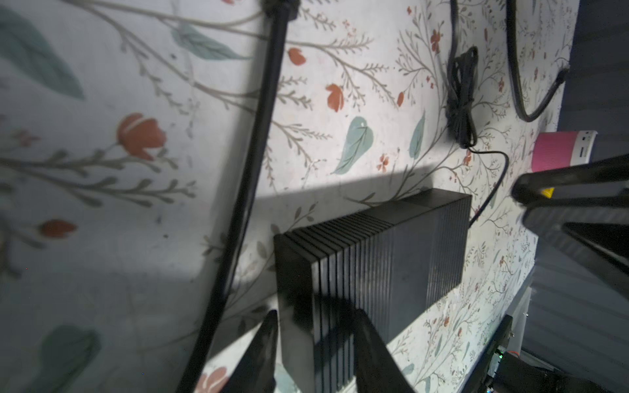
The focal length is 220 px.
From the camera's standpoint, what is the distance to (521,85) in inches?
9.50

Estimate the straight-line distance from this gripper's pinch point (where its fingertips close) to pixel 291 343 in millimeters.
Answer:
15

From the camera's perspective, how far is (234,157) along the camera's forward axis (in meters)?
0.082

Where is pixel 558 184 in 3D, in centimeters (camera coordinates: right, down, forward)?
(14.5, -0.7, 13.1)

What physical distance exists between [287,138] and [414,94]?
3.82 inches

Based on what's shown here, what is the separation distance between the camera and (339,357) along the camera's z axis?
0.311 feet

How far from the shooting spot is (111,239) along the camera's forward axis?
0.065 m

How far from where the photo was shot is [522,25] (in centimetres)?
23.4

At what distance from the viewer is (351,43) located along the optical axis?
0.345 feet

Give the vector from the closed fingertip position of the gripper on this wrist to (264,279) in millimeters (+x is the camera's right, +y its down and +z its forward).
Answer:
(-21, -17, 3)

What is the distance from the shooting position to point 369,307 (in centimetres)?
10.2

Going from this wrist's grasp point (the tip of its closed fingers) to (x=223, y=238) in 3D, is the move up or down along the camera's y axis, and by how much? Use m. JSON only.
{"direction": "up", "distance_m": 0.036}

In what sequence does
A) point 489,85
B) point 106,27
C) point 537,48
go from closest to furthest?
1. point 106,27
2. point 489,85
3. point 537,48

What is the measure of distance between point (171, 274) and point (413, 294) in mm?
119

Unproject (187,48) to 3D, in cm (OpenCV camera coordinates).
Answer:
(-3.9, -4.3, 6.8)

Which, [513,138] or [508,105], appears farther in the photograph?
[513,138]

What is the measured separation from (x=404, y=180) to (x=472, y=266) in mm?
192

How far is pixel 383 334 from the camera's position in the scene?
4.45 inches

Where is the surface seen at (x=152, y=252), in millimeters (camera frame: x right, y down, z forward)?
(-52, 17, 71)

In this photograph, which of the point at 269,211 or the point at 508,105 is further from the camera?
the point at 508,105

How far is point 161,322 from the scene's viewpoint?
76 millimetres

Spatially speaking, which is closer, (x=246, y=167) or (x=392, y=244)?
(x=246, y=167)

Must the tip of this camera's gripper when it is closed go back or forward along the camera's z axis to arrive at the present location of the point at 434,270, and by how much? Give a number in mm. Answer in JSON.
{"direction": "forward", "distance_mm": 42}

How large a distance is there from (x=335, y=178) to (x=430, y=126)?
0.094m

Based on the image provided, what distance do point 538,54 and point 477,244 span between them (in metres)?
0.243

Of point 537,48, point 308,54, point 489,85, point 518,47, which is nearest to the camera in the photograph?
point 308,54

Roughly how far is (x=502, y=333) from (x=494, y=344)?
0.035 metres
